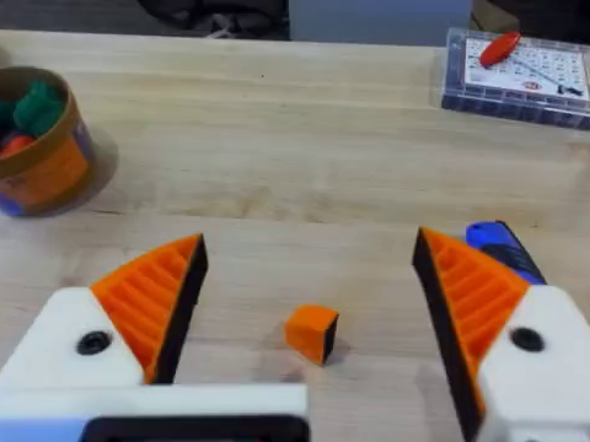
distance from camera to pixel <237, 338>	41.3cm
farther object (pixel <169, 139> | pixel <86, 310>)	pixel <169, 139>
small orange block pixel	<311, 332>
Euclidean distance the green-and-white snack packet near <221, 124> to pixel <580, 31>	not in this picture
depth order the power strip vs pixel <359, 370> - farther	can't see any power strip
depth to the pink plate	not found
